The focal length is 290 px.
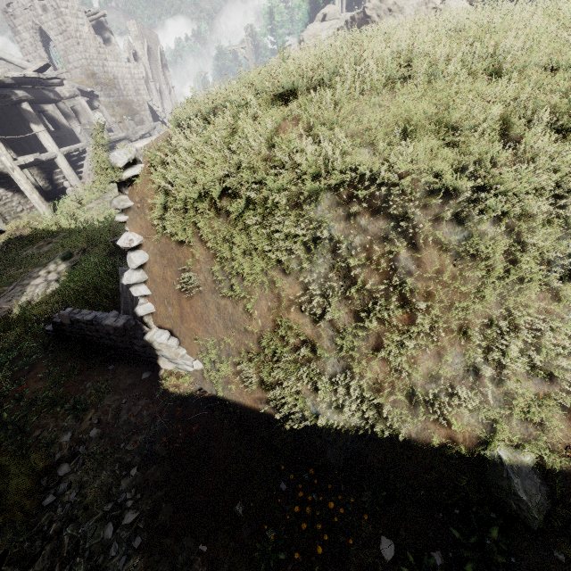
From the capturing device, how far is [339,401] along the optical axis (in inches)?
114

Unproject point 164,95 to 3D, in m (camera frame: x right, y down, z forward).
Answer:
(-14.05, -22.14, 33.19)

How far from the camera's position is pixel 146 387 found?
4.39 metres

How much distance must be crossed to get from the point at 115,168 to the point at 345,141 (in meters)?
2.77

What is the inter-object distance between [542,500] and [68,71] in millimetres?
33644

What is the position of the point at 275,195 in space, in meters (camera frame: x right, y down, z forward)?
(-0.10, -0.89, 2.84)

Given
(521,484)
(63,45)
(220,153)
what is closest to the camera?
(521,484)

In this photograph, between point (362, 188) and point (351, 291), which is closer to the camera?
point (362, 188)

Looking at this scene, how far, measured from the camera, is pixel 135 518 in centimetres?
307

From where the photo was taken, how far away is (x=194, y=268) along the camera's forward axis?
143 inches

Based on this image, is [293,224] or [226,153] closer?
[293,224]

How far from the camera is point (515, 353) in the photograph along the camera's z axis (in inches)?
87.7

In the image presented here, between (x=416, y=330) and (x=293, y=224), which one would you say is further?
(x=293, y=224)

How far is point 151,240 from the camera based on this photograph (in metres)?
3.88

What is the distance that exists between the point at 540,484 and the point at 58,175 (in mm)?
19592

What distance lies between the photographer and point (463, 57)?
255cm

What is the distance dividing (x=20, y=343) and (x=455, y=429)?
762 centimetres

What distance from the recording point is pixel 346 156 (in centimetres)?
251

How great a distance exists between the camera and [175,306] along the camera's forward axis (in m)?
4.18

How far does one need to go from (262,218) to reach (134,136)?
60.4ft

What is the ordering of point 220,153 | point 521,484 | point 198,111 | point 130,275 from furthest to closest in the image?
point 130,275, point 198,111, point 220,153, point 521,484

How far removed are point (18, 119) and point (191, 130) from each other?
16.3m

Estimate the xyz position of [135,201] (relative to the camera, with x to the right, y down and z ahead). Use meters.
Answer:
(-1.92, -1.08, 3.65)
